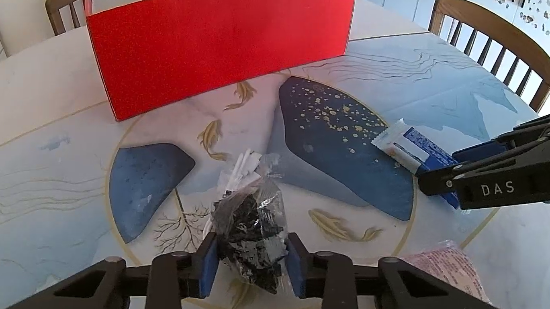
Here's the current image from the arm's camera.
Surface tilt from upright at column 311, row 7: 4°
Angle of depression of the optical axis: 46°
